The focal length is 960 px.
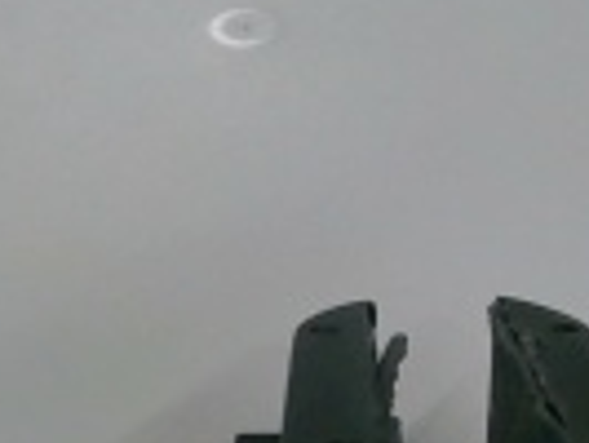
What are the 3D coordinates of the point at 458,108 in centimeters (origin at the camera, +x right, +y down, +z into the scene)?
(2.8, -1.9, 16.8)

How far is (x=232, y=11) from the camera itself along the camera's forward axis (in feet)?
0.62

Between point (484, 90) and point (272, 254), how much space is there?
54mm

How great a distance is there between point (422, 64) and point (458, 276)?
0.172ft

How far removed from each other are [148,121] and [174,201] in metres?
0.02

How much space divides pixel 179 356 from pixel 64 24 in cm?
8.5

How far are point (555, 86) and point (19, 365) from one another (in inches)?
4.06

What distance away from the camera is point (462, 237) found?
0.477 ft

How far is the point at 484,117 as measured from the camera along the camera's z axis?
0.545ft

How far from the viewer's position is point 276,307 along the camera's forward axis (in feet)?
0.44

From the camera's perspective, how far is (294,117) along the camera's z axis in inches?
6.55

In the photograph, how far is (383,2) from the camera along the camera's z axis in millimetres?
192

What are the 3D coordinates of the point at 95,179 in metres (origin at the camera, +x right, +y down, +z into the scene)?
(-0.031, -0.006, 0.155)

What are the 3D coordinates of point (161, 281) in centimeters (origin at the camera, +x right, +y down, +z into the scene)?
(-1.9, 0.9, 13.9)

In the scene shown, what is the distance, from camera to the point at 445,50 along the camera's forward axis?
0.18m

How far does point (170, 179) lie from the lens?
0.509 feet

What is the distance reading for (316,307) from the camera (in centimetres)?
13.5
